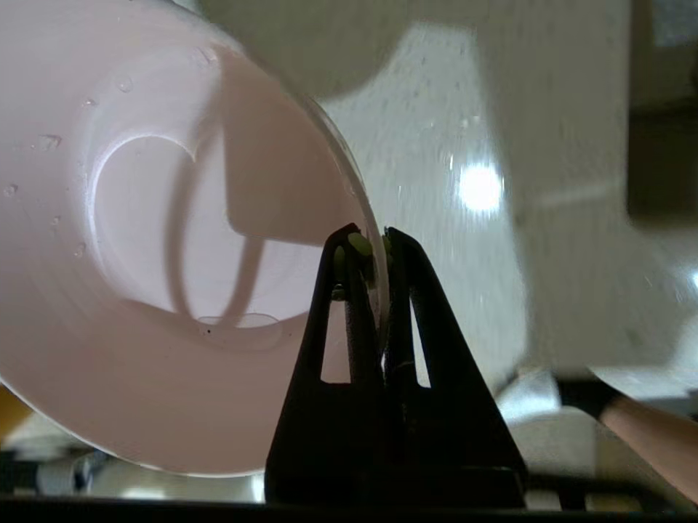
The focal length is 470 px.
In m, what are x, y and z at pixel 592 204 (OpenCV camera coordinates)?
(0.136, -0.032, 0.270)

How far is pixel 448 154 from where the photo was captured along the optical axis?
27.2 cm

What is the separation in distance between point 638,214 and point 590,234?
0.026 meters

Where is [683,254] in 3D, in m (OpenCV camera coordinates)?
(0.190, -0.004, 0.276)

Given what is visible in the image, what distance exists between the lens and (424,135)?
269 mm

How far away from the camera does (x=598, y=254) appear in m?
0.283

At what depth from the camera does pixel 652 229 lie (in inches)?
10.72

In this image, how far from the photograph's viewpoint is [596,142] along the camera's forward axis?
0.837 feet

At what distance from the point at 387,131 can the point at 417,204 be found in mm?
48

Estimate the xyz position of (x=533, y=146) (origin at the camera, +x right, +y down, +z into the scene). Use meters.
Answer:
(0.100, -0.063, 0.262)

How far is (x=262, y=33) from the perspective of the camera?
26.1 centimetres

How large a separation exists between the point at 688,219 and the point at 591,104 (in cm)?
8.8

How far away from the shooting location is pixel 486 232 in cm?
28.9

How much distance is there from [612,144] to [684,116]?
238 mm

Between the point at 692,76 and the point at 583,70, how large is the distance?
25.2 cm

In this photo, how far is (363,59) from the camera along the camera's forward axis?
25.8 centimetres

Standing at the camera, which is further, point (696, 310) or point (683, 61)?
point (683, 61)

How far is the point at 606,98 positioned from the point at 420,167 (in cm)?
9.9

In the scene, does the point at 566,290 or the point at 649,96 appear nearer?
the point at 566,290

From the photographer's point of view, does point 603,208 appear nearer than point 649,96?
Yes

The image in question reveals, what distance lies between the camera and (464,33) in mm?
242
